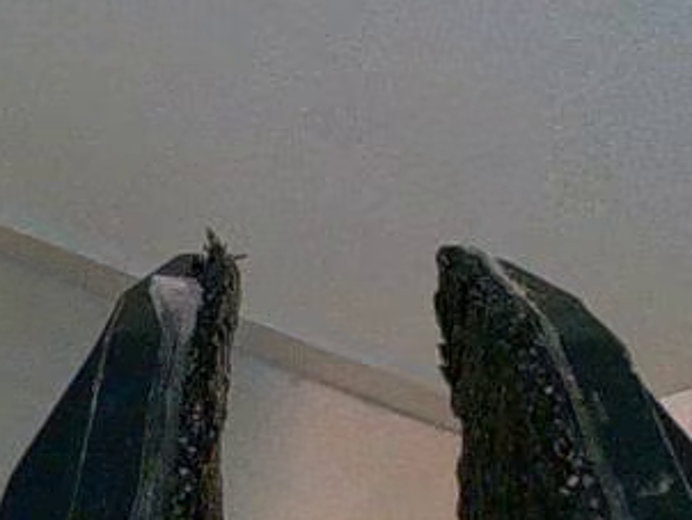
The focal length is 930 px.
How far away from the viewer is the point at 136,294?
9.4 centimetres

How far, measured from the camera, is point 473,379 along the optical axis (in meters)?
0.099

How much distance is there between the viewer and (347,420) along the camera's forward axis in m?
0.729

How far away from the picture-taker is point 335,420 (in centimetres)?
72.7

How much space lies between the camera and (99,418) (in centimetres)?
7.8

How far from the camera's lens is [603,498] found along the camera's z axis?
7.5cm

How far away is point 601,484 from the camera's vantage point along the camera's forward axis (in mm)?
76

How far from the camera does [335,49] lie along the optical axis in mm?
297
